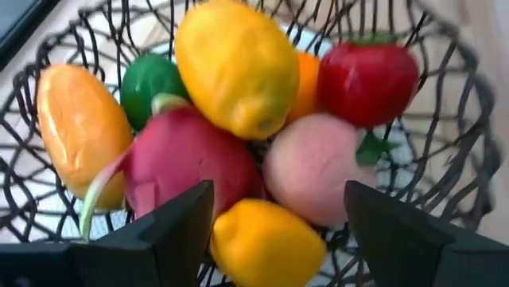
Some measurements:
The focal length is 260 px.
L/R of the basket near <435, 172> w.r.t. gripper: right
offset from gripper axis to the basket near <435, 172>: right: 16 cm and down: 5 cm
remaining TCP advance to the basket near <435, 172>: 12 cm
